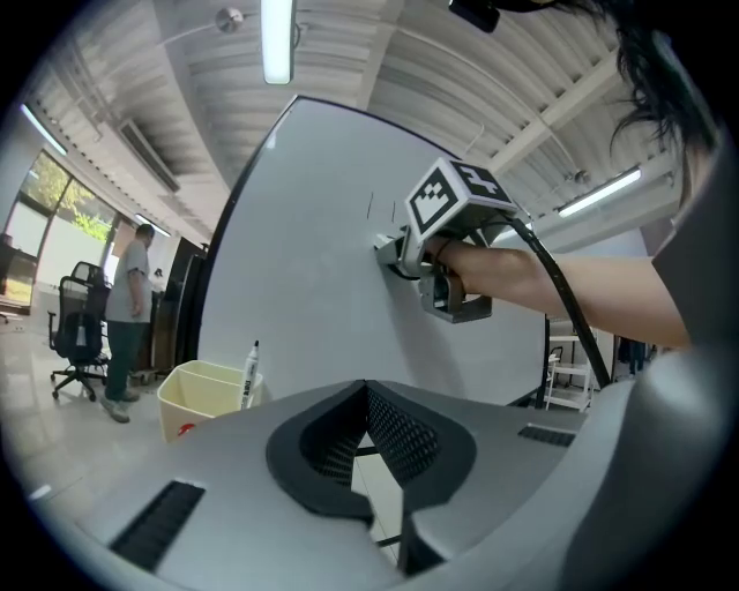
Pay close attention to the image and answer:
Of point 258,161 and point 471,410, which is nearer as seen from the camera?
point 471,410

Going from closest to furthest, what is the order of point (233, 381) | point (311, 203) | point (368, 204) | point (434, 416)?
1. point (434, 416)
2. point (233, 381)
3. point (311, 203)
4. point (368, 204)

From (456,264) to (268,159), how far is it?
41.8cm

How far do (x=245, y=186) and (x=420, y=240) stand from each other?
1.139ft

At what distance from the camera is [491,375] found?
0.421 metres

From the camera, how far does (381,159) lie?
1.282 feet

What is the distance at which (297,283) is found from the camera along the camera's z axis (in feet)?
0.922

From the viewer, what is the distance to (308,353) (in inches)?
10.68

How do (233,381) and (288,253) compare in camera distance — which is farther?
(288,253)

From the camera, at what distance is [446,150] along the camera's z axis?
0.514m

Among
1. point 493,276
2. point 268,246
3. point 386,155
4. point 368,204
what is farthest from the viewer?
point 386,155

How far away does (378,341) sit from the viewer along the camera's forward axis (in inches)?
12.43

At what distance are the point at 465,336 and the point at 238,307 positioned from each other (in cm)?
48.5

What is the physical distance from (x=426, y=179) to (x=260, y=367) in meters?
0.342

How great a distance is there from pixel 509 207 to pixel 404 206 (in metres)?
0.297

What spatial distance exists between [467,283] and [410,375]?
9.13 inches

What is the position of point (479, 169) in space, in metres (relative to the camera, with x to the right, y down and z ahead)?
(0.113, -0.129, 0.138)

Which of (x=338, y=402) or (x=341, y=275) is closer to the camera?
(x=338, y=402)

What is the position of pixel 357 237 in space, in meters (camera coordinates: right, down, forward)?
(-0.024, -0.113, 0.332)

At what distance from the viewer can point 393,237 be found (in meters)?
0.361

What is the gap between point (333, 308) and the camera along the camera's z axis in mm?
296

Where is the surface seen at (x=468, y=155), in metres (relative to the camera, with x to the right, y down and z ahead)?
(1.153, -1.631, 1.550)

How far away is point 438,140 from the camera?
56.72 inches
